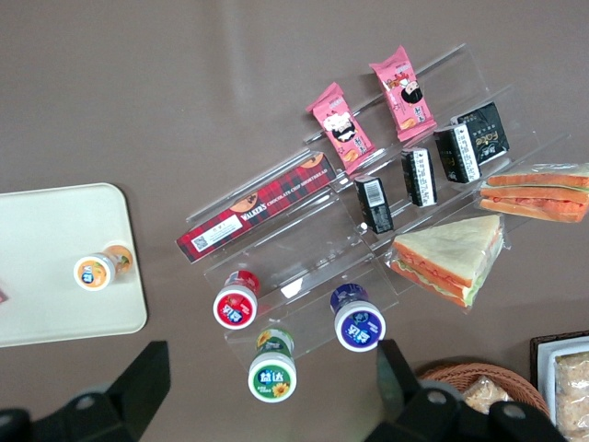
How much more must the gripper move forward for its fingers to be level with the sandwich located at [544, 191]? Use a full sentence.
The forward distance from the fingertips along the approach axis to the sandwich located at [544, 191] is 23.3 centimeters.
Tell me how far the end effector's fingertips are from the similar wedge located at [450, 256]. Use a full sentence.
Right now, the similar wedge located at [450, 256] is 28.8 centimeters from the gripper tips.
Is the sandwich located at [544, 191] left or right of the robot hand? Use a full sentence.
With the gripper as reference, the sandwich located at [544, 191] sits to the right.
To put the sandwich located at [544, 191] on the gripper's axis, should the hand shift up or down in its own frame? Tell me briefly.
The gripper should go up.
